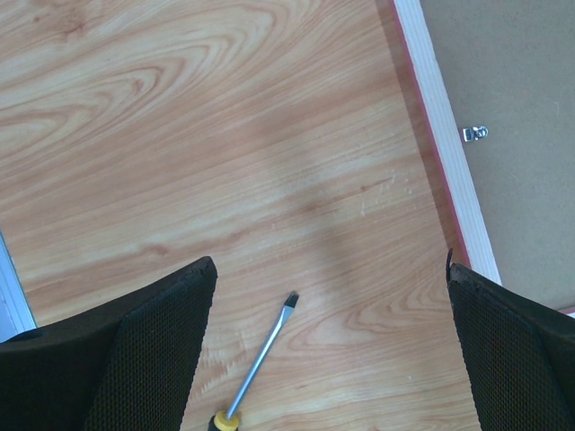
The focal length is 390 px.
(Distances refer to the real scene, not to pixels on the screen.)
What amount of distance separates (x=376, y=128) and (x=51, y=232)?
9.65 inches

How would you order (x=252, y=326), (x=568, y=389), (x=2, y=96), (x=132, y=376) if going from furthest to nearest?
(x=2, y=96) > (x=252, y=326) > (x=132, y=376) > (x=568, y=389)

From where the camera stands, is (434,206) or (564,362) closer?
(564,362)

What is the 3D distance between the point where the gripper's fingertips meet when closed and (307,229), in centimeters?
11.3

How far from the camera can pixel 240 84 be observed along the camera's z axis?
26.4cm

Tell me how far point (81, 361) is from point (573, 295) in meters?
0.267

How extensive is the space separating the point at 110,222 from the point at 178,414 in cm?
20.2

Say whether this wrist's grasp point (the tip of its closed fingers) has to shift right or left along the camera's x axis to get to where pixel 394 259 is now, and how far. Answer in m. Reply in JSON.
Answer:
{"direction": "right", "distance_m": 0.054}

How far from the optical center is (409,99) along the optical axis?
0.241 meters

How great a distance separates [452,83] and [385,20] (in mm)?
58

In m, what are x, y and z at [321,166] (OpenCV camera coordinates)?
(0.023, -0.032, 0.256)

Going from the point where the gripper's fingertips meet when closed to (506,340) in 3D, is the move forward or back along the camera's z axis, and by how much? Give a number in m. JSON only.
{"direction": "back", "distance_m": 0.056}

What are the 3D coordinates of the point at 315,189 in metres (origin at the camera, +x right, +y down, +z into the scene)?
(0.019, -0.017, 0.257)

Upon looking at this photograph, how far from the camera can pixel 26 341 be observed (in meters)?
0.076

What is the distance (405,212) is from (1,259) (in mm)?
299

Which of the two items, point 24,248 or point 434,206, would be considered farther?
point 24,248

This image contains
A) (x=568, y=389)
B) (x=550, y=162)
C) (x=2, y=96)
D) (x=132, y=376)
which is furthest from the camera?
(x=2, y=96)

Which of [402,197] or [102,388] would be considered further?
[402,197]

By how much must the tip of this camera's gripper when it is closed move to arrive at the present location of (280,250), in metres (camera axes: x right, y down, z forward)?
(-0.020, 0.004, 0.117)

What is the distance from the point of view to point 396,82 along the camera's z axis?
0.793 feet

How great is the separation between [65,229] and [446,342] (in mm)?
281

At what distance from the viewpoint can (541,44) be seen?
0.221m

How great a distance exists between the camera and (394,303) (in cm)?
25.1

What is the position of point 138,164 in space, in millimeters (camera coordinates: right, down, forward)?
(-102, -35, 283)

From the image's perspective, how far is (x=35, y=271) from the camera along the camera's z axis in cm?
30.7

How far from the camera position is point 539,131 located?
0.224 metres

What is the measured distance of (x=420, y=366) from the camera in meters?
0.249
